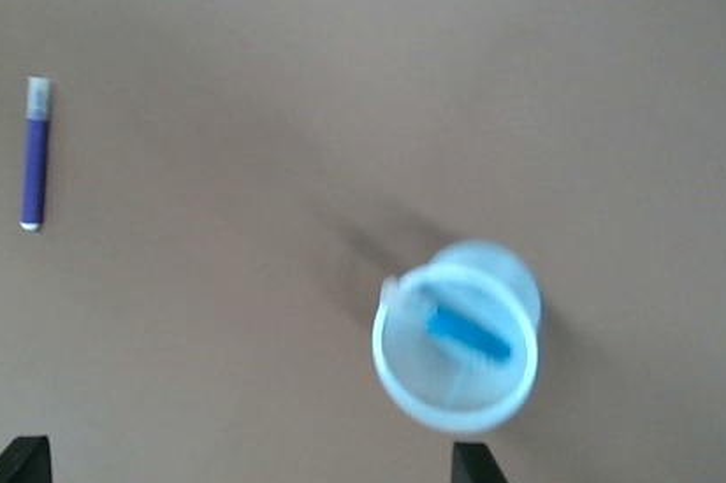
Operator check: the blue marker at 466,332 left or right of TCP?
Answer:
Right.
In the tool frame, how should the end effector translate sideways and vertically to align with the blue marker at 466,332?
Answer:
Right 107 mm and down 37 mm.
